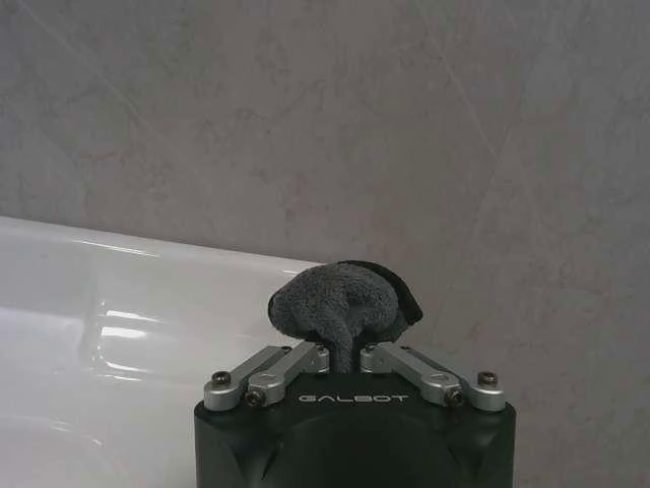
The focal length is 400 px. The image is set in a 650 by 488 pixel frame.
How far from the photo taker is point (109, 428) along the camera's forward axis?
0.800ft

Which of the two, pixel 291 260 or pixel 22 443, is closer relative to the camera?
pixel 22 443

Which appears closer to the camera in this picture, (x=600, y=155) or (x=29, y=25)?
(x=29, y=25)

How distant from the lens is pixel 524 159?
1.054 feet

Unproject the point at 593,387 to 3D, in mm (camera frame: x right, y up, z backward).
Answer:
(306, -158, -439)

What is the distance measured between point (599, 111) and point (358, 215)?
0.206 metres

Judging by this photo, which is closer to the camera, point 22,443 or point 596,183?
point 22,443

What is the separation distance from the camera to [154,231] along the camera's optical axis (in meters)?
0.321

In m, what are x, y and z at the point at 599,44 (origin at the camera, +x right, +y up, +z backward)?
(0.205, 0.149, -0.289)

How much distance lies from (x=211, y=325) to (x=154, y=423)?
79mm

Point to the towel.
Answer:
[342,304]

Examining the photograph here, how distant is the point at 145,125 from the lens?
0.941 feet

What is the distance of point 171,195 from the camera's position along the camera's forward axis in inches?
12.21

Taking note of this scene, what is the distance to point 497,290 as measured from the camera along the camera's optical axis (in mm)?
374

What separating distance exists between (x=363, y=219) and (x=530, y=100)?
15.7 centimetres

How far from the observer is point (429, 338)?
391 mm

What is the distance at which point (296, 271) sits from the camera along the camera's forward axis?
32.0 cm

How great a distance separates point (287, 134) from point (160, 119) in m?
0.092
